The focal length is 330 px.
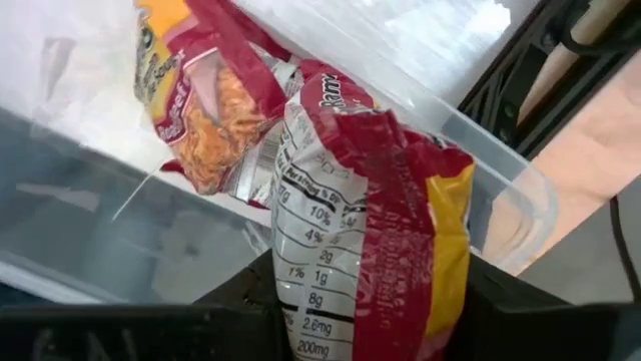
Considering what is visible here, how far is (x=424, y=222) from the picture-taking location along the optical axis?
6.1 cm

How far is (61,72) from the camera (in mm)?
269

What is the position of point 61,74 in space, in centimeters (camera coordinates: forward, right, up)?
(26.9, -21.8, 9.0)

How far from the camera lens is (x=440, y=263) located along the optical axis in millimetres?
61

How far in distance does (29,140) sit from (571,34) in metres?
0.455

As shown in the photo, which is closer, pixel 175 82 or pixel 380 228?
pixel 380 228

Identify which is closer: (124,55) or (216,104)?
(216,104)

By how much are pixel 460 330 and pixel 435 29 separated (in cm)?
23.5

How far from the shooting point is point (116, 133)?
29.2cm

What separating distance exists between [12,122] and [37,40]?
3.34 inches

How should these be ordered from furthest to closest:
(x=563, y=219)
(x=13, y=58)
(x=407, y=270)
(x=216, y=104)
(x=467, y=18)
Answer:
(x=563, y=219), (x=13, y=58), (x=467, y=18), (x=216, y=104), (x=407, y=270)

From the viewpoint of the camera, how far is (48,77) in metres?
0.271

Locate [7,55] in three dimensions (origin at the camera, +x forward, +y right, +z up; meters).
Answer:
(0.264, -0.257, 0.104)

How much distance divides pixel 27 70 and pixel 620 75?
0.471m

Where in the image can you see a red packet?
(376, 231)

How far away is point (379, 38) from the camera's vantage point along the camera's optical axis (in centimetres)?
24.8

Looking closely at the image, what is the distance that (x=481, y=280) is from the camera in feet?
0.218

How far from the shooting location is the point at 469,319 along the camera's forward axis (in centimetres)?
6.5
